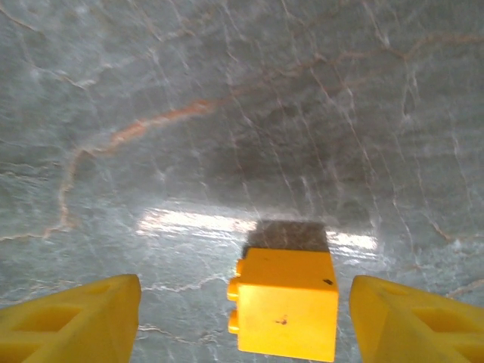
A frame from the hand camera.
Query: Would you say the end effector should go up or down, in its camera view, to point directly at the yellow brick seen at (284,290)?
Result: Down.
